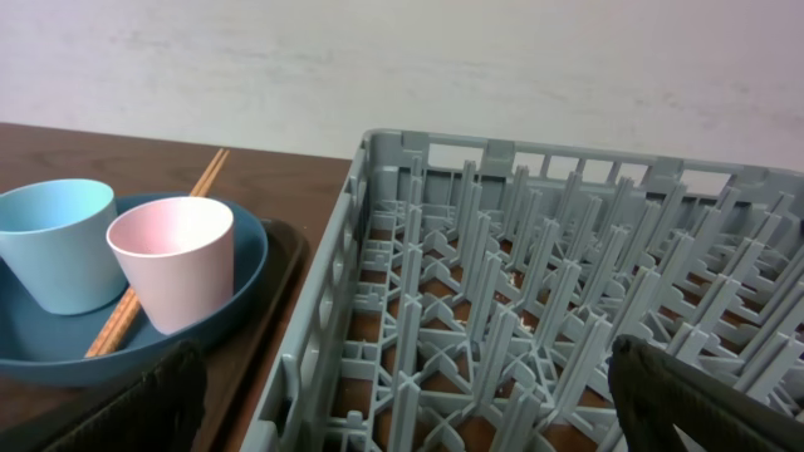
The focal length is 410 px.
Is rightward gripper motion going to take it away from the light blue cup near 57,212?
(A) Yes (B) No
(A)
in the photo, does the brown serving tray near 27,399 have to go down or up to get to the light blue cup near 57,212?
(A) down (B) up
(B)
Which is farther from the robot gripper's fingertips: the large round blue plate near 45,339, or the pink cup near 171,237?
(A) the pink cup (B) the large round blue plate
(B)
